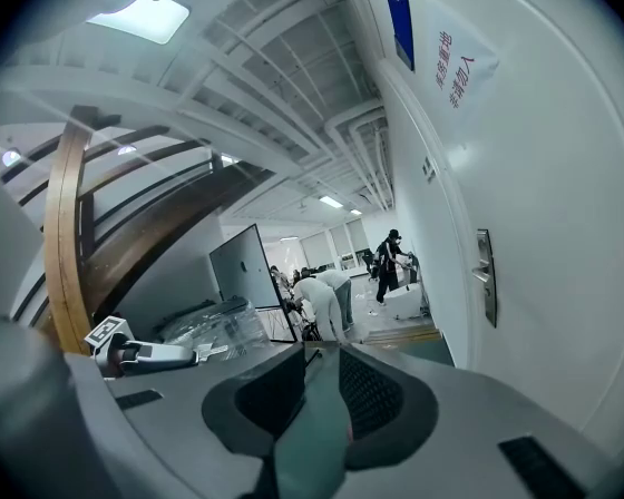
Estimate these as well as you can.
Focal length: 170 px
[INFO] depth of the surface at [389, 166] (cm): 247.7
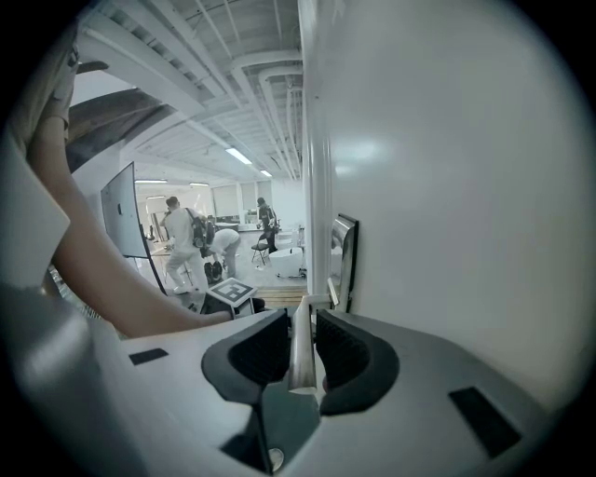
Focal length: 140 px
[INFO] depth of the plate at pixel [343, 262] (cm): 15.1
